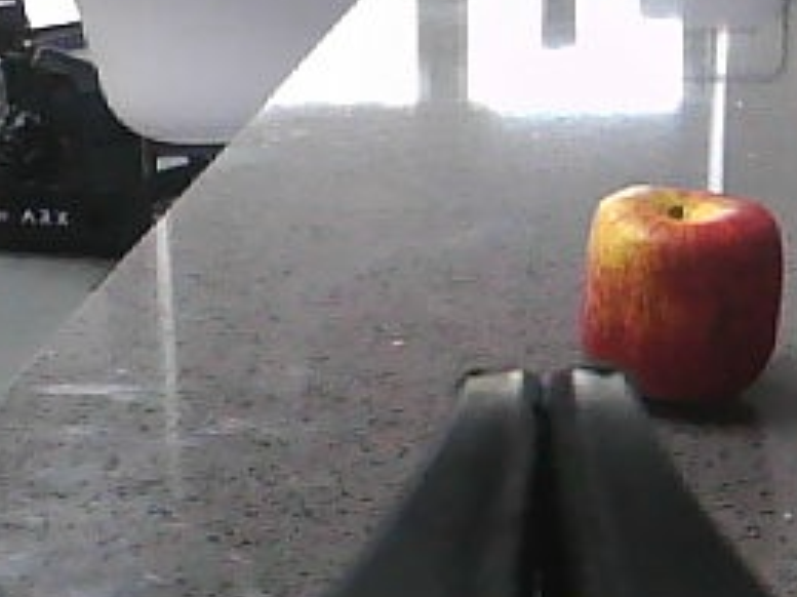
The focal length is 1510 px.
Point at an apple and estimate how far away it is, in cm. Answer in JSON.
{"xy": [684, 263], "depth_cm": 48.5}
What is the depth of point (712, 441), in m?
0.483
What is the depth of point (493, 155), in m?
0.826
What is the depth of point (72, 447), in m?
0.478
